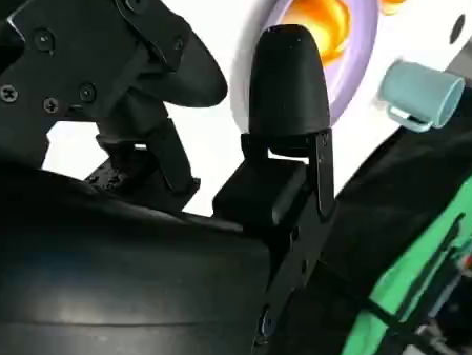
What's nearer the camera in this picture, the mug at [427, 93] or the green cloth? mug
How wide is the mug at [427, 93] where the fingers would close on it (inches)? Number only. 4.5
